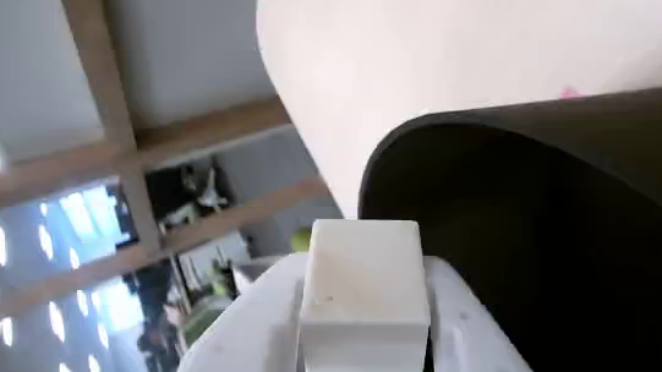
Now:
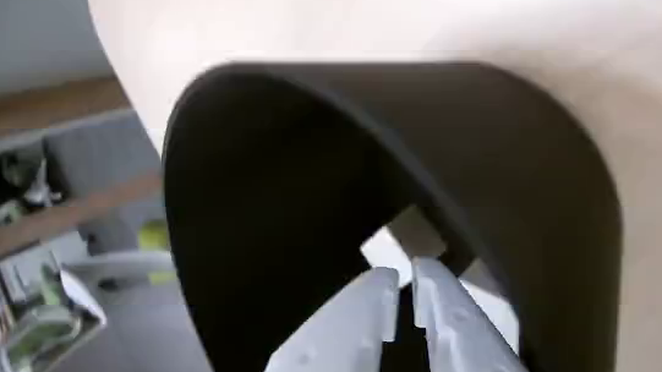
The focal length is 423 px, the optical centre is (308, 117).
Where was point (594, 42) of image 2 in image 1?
out of view
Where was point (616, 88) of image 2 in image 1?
out of view
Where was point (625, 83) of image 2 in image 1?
out of view
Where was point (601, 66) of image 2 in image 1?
out of view
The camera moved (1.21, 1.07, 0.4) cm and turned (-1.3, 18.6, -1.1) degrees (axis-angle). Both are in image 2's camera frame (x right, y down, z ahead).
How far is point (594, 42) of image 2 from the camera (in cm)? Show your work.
Match in image 1: out of view, so can't triangulate
Estimated depth ≈ 13.6 cm
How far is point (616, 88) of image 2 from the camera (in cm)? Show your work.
Match in image 1: out of view, so can't triangulate
Estimated depth ≈ 13.5 cm
